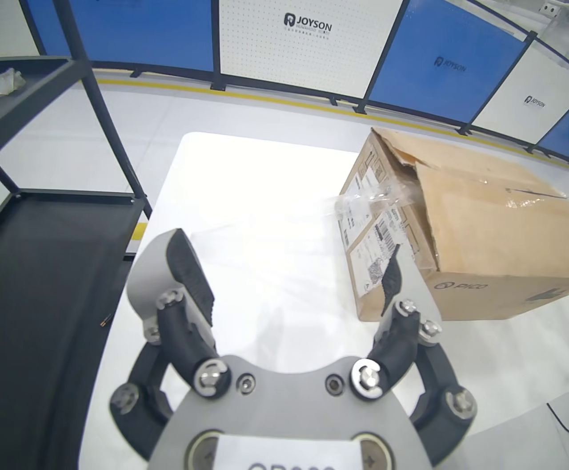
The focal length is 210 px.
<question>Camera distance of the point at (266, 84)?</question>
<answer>About 203 centimeters</answer>
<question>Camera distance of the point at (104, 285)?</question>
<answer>About 44 centimeters</answer>
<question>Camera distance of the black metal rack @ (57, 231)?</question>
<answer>About 49 centimeters</answer>
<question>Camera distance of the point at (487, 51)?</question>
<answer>About 180 centimeters</answer>
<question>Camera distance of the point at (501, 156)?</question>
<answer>About 245 centimeters</answer>
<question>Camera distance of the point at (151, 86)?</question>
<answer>About 174 centimeters</answer>
